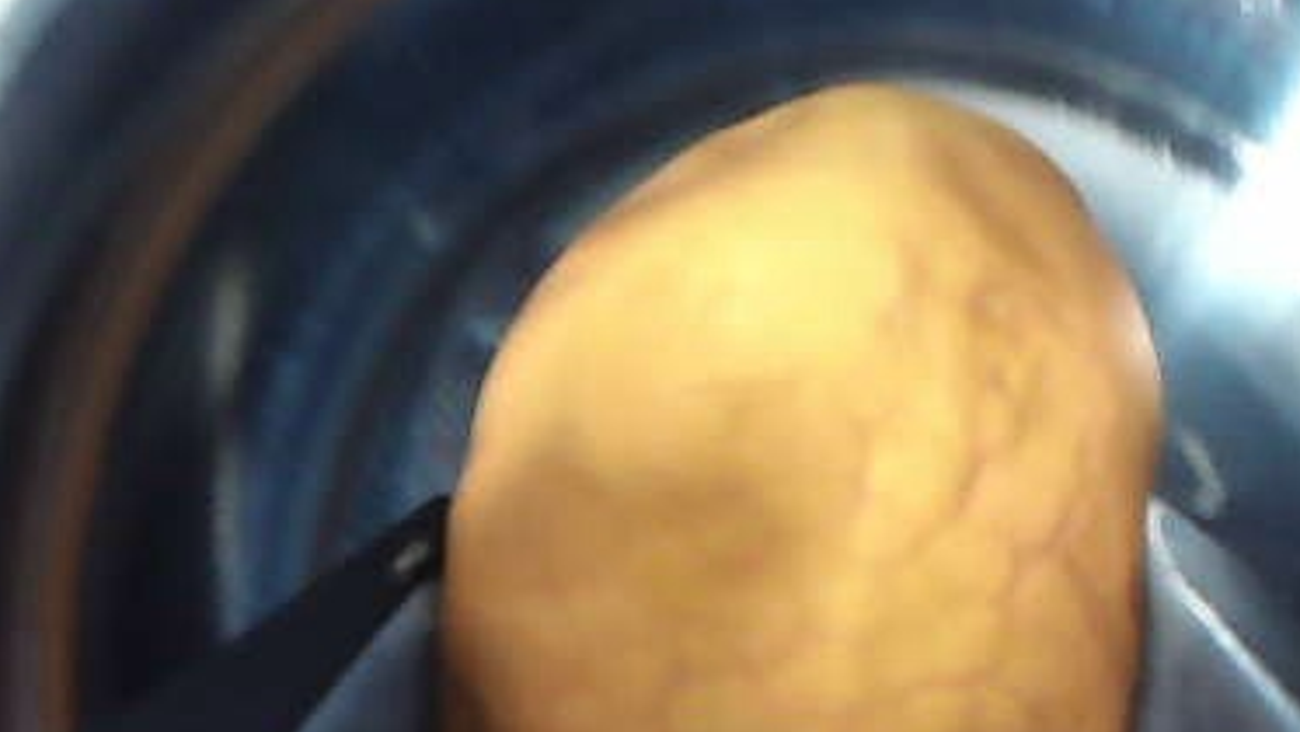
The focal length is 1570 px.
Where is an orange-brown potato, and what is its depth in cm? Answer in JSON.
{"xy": [806, 482], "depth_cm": 9.8}
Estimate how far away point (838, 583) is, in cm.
9.6
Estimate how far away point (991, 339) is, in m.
0.106
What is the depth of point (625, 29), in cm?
17.8
